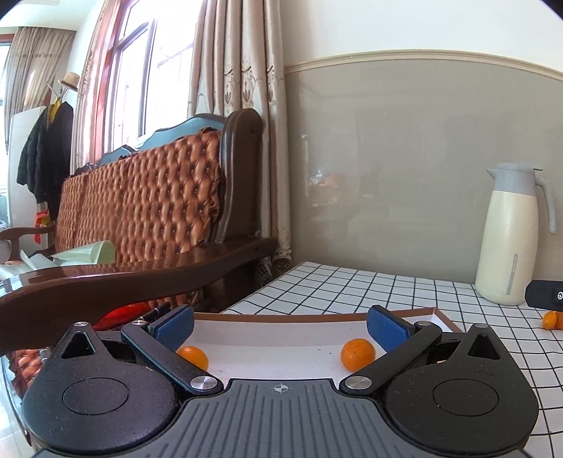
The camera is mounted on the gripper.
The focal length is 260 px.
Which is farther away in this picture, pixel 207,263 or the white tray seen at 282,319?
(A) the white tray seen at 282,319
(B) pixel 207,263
(B)
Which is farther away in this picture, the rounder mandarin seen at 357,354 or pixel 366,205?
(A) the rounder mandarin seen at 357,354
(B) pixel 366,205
(B)
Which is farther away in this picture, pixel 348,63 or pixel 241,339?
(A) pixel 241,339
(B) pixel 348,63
(B)
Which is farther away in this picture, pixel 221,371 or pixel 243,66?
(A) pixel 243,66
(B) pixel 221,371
(A)
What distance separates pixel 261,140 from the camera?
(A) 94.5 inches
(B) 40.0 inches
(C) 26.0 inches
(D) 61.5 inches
(C)
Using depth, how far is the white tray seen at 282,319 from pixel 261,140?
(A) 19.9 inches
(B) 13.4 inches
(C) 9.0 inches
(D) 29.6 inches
(A)
